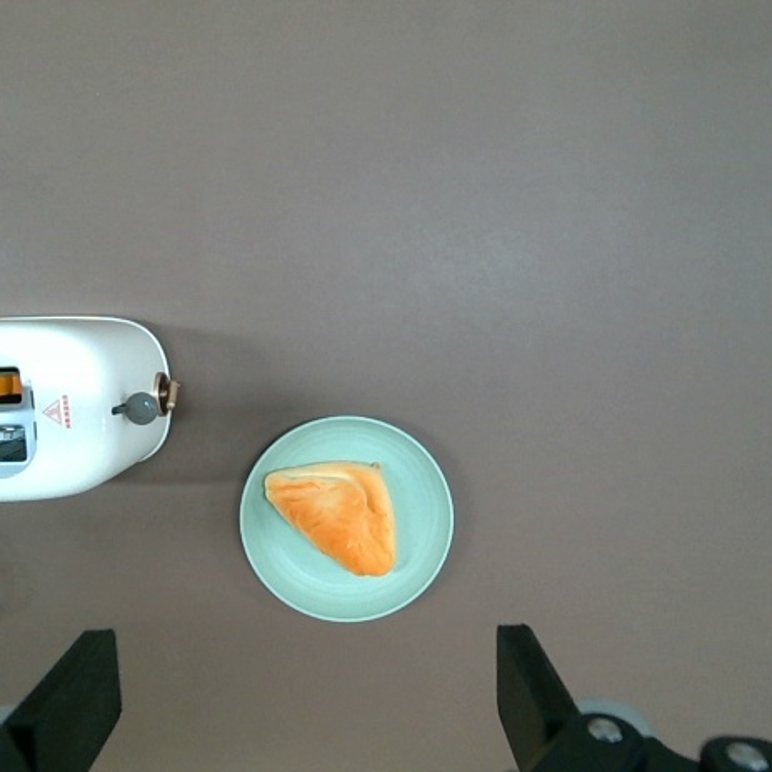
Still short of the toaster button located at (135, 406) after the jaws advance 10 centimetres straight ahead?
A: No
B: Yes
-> B
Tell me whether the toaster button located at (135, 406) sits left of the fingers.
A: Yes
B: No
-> A
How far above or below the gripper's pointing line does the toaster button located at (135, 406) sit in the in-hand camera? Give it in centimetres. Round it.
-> up: 1 centimetre
